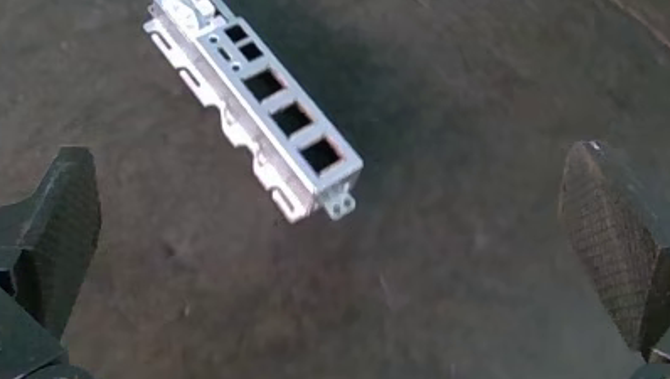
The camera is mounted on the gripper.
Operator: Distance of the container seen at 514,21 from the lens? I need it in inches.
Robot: Approximately 13.3 inches.
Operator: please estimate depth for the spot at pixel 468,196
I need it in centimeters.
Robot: Approximately 29.0 centimeters.
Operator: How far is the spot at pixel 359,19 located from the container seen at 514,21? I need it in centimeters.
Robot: Approximately 7.5 centimeters.
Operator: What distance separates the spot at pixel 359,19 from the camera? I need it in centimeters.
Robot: Approximately 31.9 centimeters.
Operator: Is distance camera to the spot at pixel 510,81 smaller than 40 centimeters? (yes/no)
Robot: Yes.
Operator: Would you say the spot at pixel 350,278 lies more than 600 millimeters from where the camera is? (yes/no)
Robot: No.
